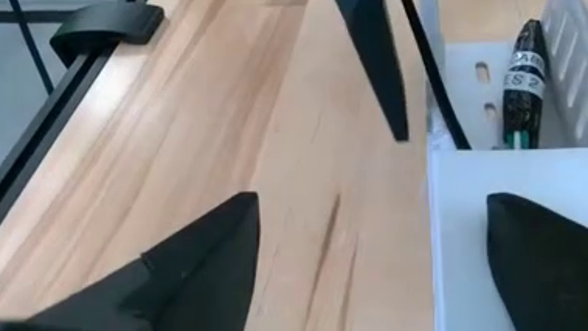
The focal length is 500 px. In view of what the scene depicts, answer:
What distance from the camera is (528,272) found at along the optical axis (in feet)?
0.291

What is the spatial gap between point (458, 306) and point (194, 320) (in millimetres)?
50

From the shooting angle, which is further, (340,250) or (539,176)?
(340,250)

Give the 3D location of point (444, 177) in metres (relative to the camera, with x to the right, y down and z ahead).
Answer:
(0.034, 0.003, 0.113)

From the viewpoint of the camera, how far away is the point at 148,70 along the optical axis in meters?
0.384

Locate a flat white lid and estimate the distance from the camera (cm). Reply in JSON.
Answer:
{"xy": [548, 182], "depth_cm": 10.6}

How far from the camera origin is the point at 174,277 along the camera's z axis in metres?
0.071

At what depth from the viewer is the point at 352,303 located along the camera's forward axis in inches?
9.82

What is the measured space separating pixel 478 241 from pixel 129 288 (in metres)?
0.068

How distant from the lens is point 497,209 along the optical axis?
0.101 meters

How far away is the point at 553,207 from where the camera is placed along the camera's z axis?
103 millimetres

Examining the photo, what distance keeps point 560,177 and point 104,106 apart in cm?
33.0

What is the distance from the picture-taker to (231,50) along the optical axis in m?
0.378

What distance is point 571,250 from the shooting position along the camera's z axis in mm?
77

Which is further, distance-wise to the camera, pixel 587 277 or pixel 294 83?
pixel 294 83

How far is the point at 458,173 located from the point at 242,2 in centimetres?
33.6

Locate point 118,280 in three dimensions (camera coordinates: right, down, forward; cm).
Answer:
(-2.4, 1.5, 7.1)

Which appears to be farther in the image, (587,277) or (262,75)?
(262,75)
